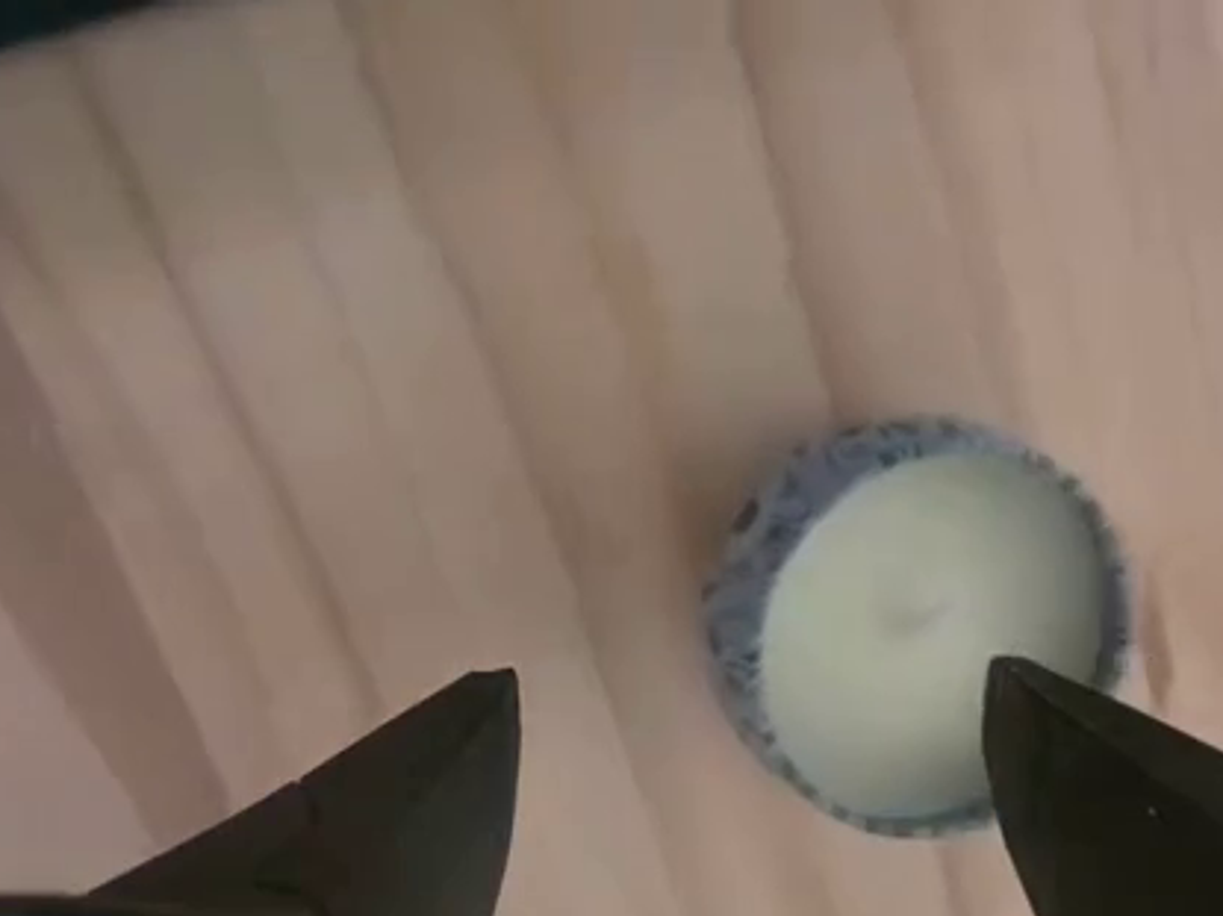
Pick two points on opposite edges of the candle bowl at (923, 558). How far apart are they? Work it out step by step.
Physical span ≈ 6.0 cm
Opposite edges: (770, 770), (1050, 463)
Span in pixels = √((1050 - 770)² + (770 - 463)²) = 416 px
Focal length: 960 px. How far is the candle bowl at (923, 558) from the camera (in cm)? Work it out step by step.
Depth = focal length × physical span / span in pixels = 960 × 6.0 / 416 = 13.8 cm
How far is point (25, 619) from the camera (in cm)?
14.6
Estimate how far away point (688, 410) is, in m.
0.16
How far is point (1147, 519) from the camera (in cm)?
17.9
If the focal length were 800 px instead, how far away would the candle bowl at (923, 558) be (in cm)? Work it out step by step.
Depth = focal length × physical span / span in pixels = 800 × 6.0 / 416 = 11.5 cm
